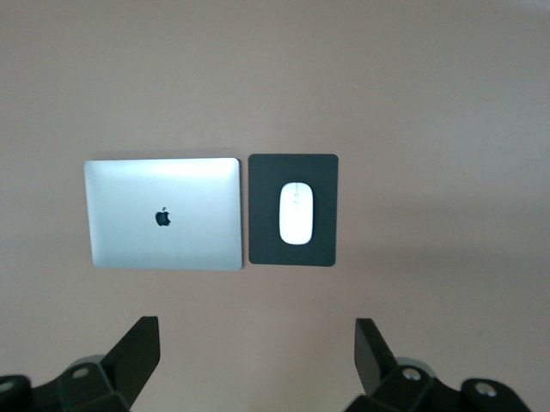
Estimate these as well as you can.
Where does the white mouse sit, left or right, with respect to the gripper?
Right
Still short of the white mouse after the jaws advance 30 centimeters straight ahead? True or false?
True
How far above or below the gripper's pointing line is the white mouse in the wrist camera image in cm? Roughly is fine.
Up: 5 centimeters
